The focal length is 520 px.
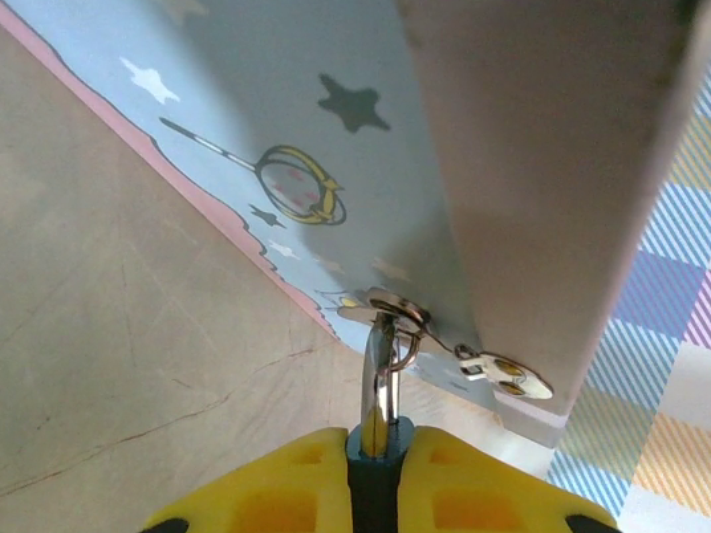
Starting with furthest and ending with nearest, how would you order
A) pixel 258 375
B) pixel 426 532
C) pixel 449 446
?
pixel 258 375 → pixel 449 446 → pixel 426 532

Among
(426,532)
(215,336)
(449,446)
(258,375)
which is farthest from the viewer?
(258,375)

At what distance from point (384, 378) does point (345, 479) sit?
1.9 centimetres

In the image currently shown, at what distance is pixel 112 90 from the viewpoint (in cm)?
7.2

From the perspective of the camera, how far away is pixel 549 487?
6.9 cm

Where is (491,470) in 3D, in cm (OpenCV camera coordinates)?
(1.9, 2.9, 7.3)

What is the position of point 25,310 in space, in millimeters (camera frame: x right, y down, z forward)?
(-49, 7, 78)

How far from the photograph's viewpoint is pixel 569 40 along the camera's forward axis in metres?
0.04

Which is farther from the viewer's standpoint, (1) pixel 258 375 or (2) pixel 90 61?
(1) pixel 258 375

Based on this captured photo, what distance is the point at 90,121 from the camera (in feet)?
0.25

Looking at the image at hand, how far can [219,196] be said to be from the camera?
0.09m

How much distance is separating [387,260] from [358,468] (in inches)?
1.25

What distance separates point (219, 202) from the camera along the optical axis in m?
0.09

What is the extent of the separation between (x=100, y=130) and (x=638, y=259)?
2.178ft

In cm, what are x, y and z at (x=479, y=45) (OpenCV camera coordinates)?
(1.0, -1.7, 4.0)

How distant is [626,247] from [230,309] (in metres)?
0.09

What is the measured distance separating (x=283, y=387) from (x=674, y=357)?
0.59m

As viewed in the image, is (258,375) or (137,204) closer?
(137,204)

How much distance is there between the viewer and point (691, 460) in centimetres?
57.4

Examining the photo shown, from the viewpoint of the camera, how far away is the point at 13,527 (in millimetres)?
88

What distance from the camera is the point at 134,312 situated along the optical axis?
9.6 cm

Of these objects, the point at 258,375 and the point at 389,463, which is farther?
the point at 258,375

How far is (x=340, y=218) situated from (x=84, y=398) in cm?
5.6
